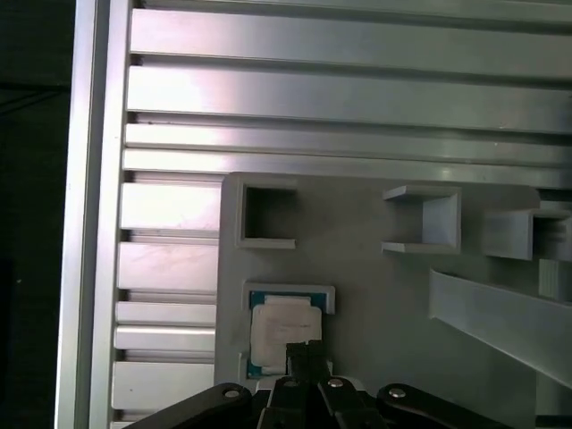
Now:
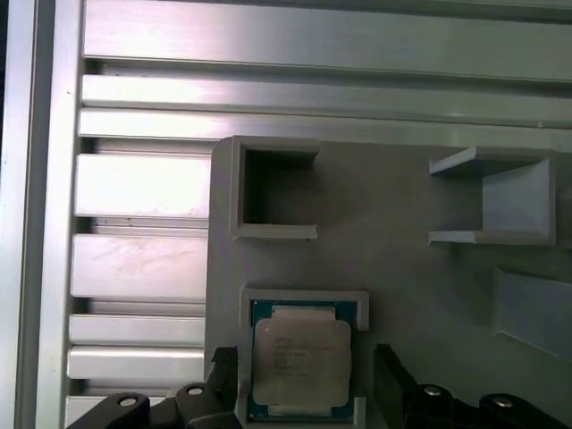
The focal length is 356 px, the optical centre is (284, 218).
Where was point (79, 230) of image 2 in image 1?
[121, 239]
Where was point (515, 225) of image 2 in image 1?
[439, 239]
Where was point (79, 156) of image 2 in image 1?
[123, 185]
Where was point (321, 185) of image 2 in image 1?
[302, 207]
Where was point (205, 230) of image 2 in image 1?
[215, 239]
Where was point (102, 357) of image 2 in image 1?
[139, 333]
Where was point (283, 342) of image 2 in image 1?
[272, 321]
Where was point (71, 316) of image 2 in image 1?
[117, 303]
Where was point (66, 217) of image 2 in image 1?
[114, 230]
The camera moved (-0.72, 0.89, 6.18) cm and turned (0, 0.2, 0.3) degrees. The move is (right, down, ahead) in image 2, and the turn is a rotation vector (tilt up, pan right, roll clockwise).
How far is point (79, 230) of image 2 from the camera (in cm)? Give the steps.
Match in image 1: (121, 239)
Lens distortion: small
Corrected for the turn = (121, 239) rotated by (0, -0.2, -0.3) degrees = (120, 240)
Disparity in x = 120 - 79 = 41 px
Pixels from centre = 120 - 284 = -164 px
Depth = (focal length × move right - pixels from centre × move ahead) / disparity = (356 × (-0.72) - (-164) × 6.18) / 41 = (-256.32 - (-1013.52)) / 41 = 757.2 / 41 = 18.5 cm
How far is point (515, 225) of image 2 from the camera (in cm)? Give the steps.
Match in image 1: (439, 239)
Lens distortion: small
Corrected for the turn = (439, 239) rotated by (0, -0.2, -0.3) degrees = (438, 238)
Disparity in x = 438 - 515 = -77 px
Pixels from centre = 438 - 284 = 154 px
Depth = (focal length × move right - pixels from centre × move ahead) / disparity = (356 × (-0.72) - 154 × 6.18) / (-77) = (-256.32 - 951.72) / (-77) = -1208.04 / (-77) = 15.7 cm
